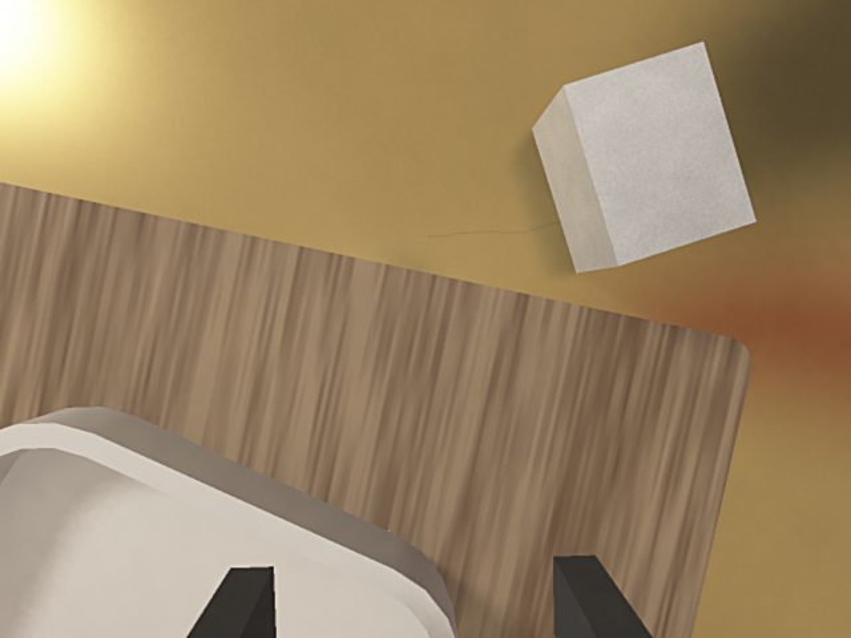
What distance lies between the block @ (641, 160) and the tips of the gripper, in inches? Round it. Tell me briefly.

The fingertips are 5 in from the block @ (641, 160).

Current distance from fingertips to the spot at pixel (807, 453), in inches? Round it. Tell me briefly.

Roughly 6 in.

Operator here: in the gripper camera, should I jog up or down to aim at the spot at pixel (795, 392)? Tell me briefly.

Looks like up.

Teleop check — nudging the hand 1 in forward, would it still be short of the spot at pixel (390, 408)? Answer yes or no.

Yes

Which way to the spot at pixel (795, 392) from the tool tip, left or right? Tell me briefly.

Right, judging by the image.

